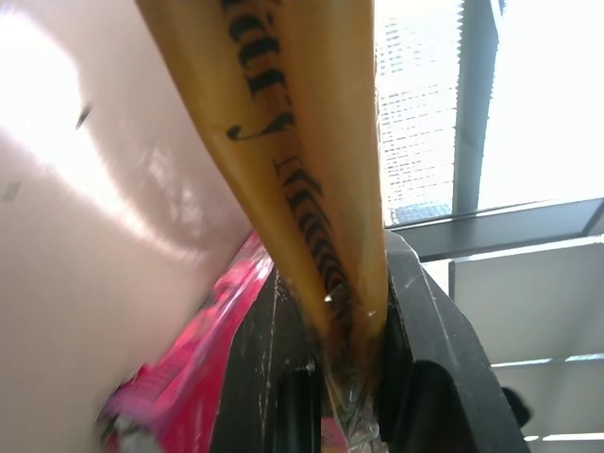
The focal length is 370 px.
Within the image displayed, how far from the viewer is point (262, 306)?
6.6 centimetres

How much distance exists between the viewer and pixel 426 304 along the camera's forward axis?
6.4 centimetres

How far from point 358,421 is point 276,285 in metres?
0.031

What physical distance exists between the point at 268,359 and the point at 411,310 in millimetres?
25

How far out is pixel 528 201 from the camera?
100.6 centimetres

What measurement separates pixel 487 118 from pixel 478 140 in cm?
5.5

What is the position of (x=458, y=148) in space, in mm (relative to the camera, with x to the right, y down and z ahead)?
(382, -195, 908)

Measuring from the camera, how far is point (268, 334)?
2.41 inches

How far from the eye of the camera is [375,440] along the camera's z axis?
0.243 ft

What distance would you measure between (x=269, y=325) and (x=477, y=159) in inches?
38.71

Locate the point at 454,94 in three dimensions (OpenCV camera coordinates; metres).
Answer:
(0.344, -0.302, 0.835)

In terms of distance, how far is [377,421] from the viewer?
71 mm

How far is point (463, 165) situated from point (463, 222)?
0.221m

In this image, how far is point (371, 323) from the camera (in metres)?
0.061

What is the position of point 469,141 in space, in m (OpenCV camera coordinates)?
(0.403, -0.210, 0.891)

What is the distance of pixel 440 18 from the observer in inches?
30.15

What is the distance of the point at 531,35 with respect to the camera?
2.509 ft
